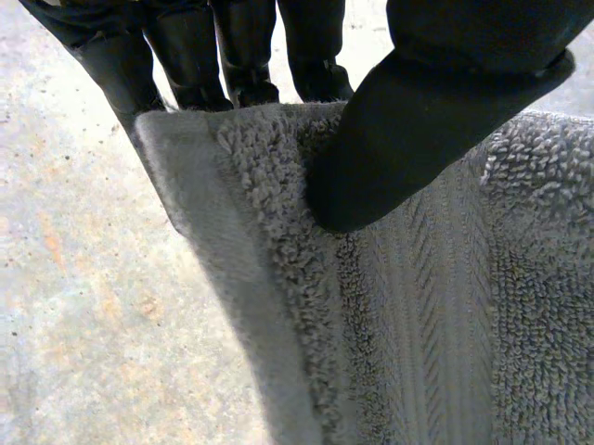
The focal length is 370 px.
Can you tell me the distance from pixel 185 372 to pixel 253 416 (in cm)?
13.5

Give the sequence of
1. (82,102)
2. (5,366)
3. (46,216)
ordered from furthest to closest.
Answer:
(82,102)
(46,216)
(5,366)

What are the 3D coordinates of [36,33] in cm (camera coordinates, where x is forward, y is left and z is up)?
(75.7, 54.7, 40.3)

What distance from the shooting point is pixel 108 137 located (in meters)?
0.711

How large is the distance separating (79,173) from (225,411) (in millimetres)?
504

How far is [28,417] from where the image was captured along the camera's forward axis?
0.541 meters

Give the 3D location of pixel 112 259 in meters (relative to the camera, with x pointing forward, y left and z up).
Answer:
(0.638, 0.326, -0.059)

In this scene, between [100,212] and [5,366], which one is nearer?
[5,366]

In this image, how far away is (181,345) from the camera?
24.04 inches

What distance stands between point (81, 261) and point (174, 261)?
157mm

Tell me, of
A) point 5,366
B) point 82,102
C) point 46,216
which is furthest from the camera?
point 82,102

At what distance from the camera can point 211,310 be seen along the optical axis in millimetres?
639

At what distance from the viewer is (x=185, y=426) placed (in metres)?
0.571

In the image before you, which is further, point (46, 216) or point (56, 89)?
point (56, 89)

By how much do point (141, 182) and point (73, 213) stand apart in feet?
0.424

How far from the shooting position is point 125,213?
668 mm

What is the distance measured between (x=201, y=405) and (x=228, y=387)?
0.050 metres

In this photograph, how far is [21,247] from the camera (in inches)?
24.32

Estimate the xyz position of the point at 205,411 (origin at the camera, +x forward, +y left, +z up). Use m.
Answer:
(0.584, 0.149, -0.300)

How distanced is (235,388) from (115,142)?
20.30 inches

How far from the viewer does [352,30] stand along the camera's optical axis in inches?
36.75

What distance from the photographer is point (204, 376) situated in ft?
1.970

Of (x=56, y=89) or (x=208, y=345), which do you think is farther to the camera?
(x=56, y=89)
